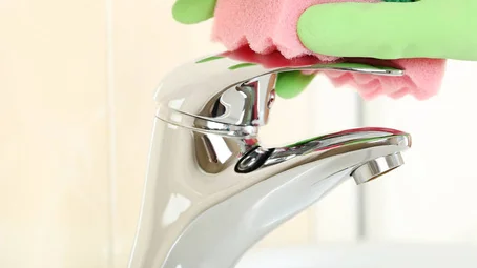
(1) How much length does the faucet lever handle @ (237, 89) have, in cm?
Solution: Maybe 10.2 cm.
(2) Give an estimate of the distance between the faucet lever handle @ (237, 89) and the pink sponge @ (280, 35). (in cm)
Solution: Roughly 3.5 cm in a straight line.
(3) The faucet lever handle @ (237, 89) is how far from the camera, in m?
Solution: Maybe 0.485 m.
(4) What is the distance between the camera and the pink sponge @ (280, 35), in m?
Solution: It's about 0.465 m away.
